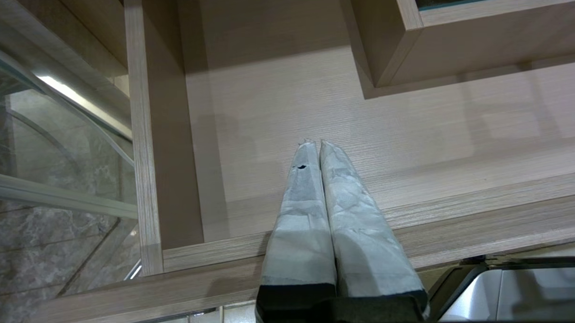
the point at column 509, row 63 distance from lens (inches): 15
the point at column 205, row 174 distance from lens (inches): 14
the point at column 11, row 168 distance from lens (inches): 10
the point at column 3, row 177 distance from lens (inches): 10
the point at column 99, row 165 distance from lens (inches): 15
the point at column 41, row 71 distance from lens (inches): 12
